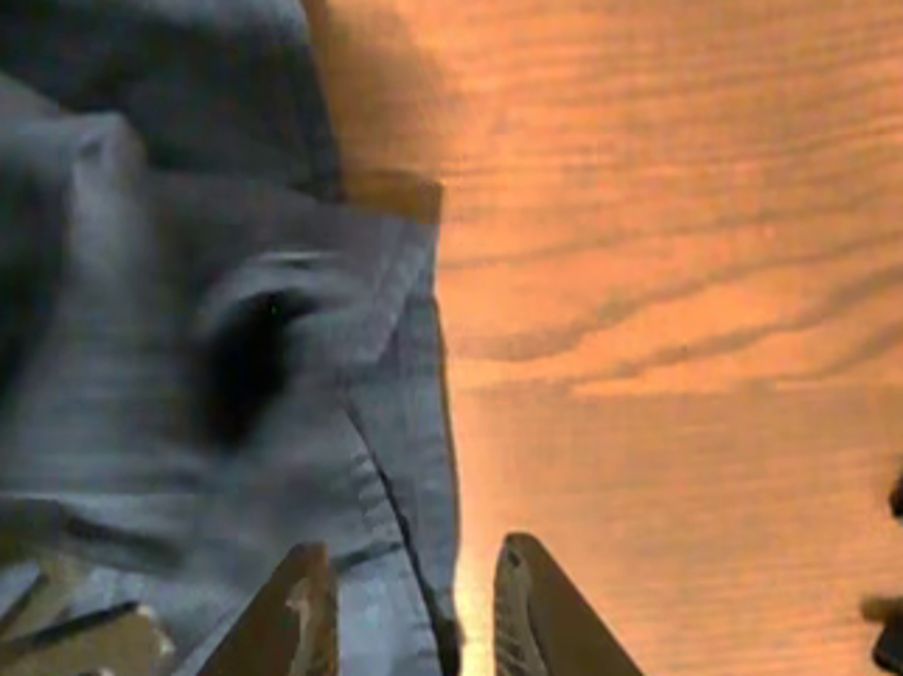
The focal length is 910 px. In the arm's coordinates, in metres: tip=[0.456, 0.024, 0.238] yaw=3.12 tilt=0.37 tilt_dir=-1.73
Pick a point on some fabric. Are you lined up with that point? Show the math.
Fabric: at (85, 346)
Spot straight below the gripper: (379, 335)
Gap right in the picture ≈ -0.100 m
Gap up in the picture ≈ -0.001 m
Picture right, in the arm's axes = (cos(yaw), sin(yaw)) = (cos(3.12), sin(3.12)) = (-1.000, 0.022)
Picture up, in the arm's axes = (-sin(yaw), cos(yaw)) = (-0.022, -1.000)
Move = gap right × picture right + gap up × picture up = -0.100 × (-1.000, 0.022) + (-0.001) × (-0.022, -1.000) = (0.100, -0.001) m
Target = tip + move = (0.456, 0.024) + (0.100, -0.001) = (0.556, 0.023) m
Length of the move = √(0.100² + (-0.001)²) = 0.100 m
Lined up (within 0.02 m)? 0.100 ≥ 0.02, so no
